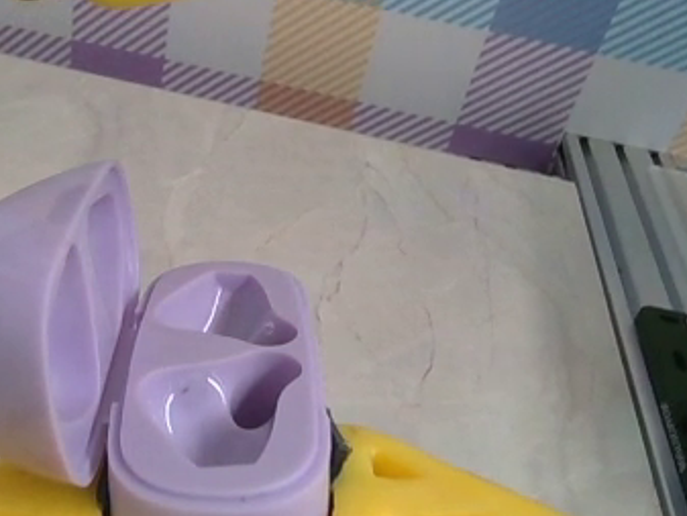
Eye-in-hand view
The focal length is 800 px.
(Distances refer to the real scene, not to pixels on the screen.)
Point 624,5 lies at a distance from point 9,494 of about 0.658 metres.
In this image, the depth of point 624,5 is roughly 0.640 metres.
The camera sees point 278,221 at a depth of 0.535 metres.
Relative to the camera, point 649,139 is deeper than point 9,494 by 0.644 metres.
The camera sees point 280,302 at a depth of 0.091 metres.
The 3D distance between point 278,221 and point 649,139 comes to 0.356 metres.
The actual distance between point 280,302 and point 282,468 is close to 0.027 metres.
